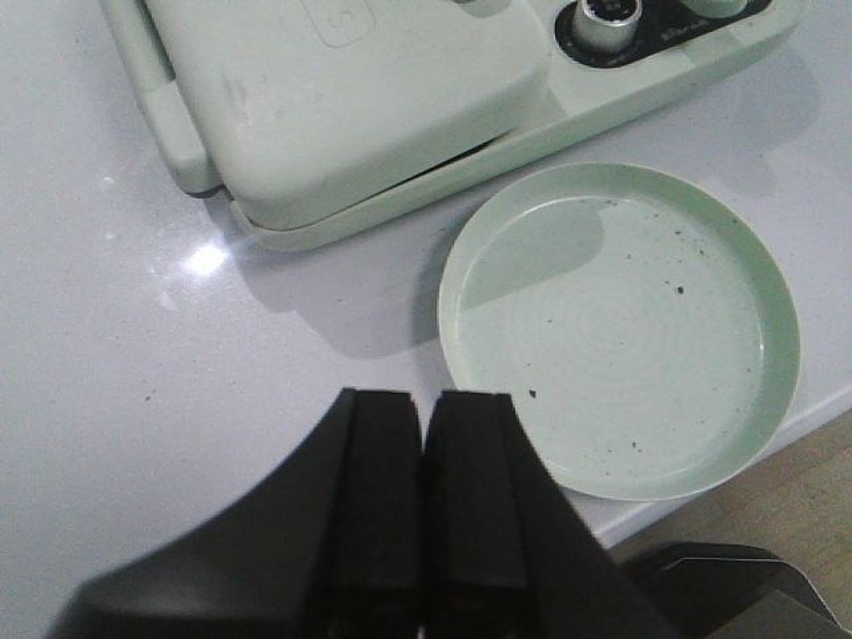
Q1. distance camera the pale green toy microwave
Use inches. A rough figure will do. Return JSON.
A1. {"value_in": 12}

